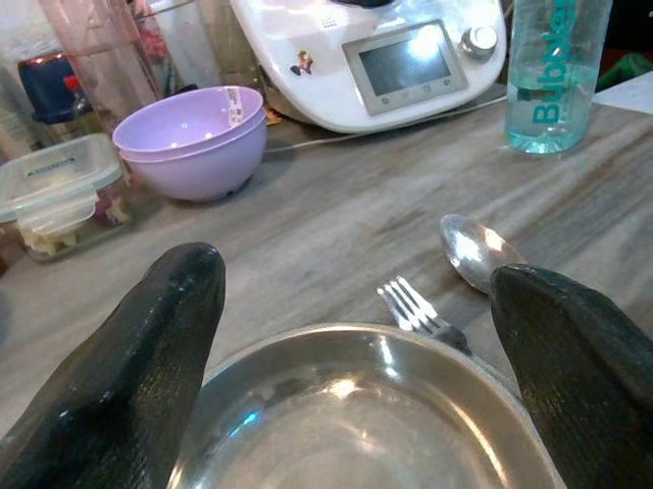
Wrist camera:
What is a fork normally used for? It is used to pick up and eat food.
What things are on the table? A metal dish, cutlery, bowls, a lidded container, a bottle and a white appliance.
Find the depth of the surface at [4, 392]. Reply in plain English. I'd estimate 249 millimeters.
Estimate the camera's range to the surface at [304, 80]. Reply in plain English. The depth is 423 millimeters.
The surface at [246, 83] vs the surface at [119, 46]: is the first one nearer the camera? No
What's the depth of the plate at [348, 418] in this frame? Reply in plain English. Around 188 millimeters.
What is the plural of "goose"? Geese.
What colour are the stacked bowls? Light purple.
